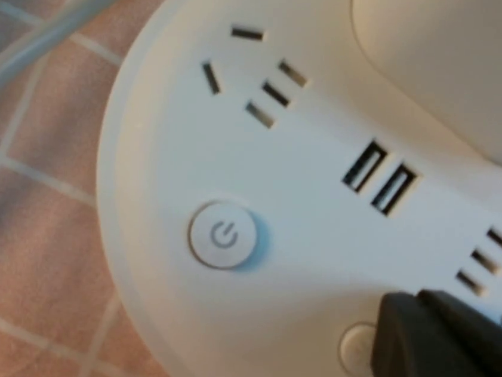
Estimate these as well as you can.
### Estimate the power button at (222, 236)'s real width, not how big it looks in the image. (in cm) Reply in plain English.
To fit around the power button at (222, 236), the fingers should spread 1.5 centimetres.

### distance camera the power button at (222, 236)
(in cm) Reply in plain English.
The z-distance from the camera to the power button at (222, 236) is 12.0 centimetres.

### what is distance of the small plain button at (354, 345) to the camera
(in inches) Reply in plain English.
The camera sees the small plain button at (354, 345) at a depth of 4.8 inches.

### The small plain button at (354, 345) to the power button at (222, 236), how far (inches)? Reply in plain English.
The distance of the small plain button at (354, 345) from the power button at (222, 236) is about 1.5 inches.

